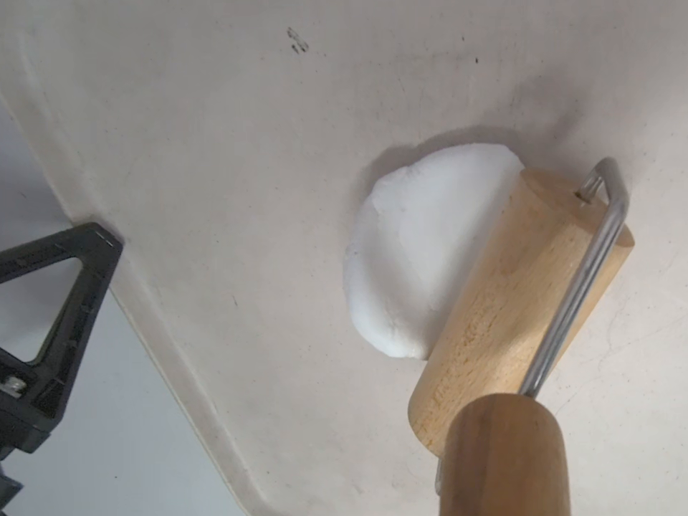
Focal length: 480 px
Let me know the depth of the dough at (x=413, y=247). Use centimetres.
around 19.4 centimetres
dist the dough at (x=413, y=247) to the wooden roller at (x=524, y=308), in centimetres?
around 6.7 centimetres
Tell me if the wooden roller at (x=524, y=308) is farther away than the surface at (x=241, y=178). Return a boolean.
false
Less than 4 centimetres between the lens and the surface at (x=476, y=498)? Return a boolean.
false
